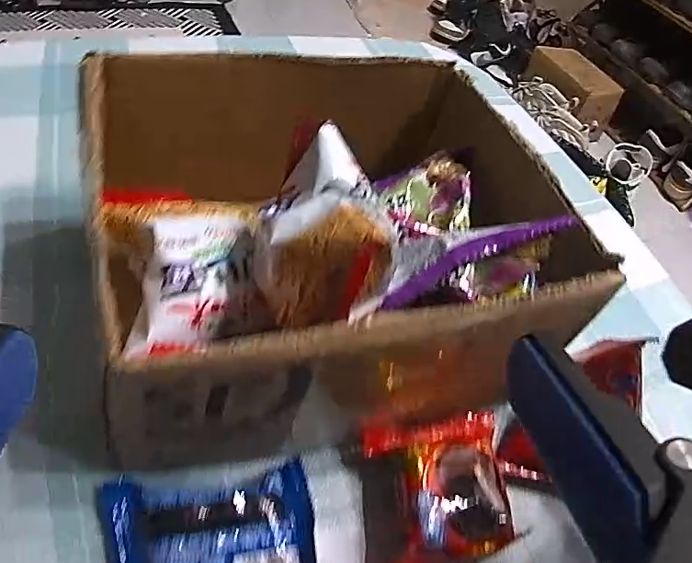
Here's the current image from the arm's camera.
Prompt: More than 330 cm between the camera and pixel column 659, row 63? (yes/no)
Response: No

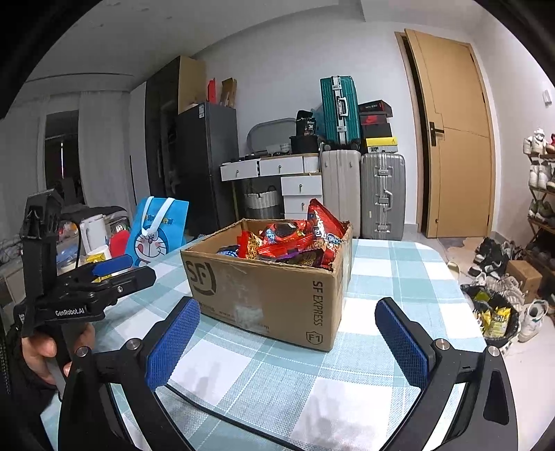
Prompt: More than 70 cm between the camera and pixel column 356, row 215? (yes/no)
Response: Yes

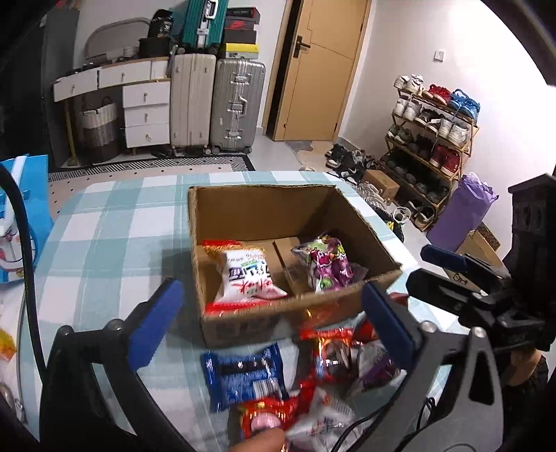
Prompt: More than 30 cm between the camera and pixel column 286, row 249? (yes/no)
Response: Yes

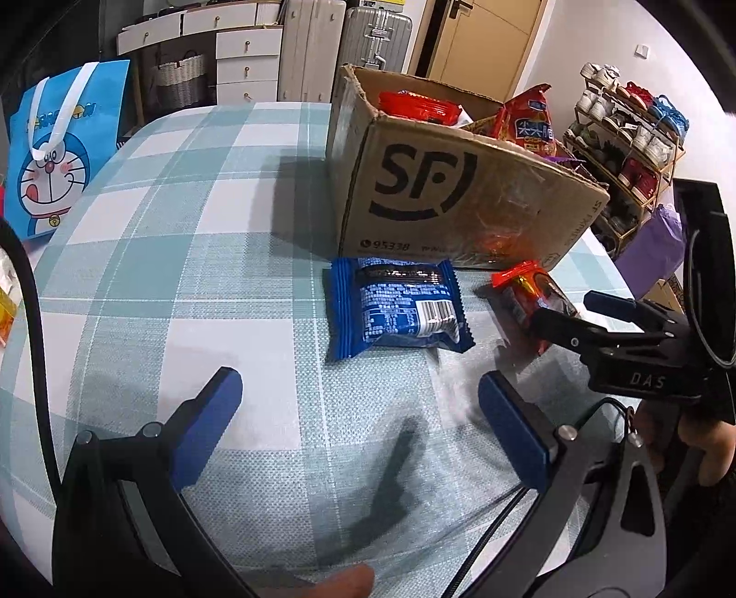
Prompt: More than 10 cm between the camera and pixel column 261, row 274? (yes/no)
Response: Yes

